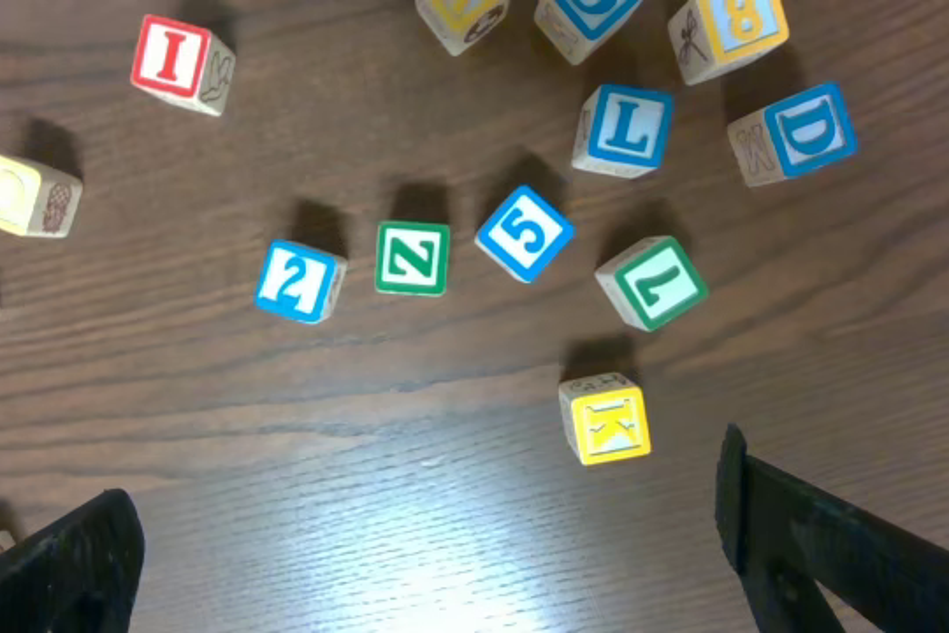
the red-lettered cube at 181,62 from gripper fingertips: 9 in
sideways and up-down end effector shift to the pale yellow cube at 21,196: Left: 7 in, up: 1 in
the yellow-topped cube at 600,398 side relative to gripper (left/right): Right
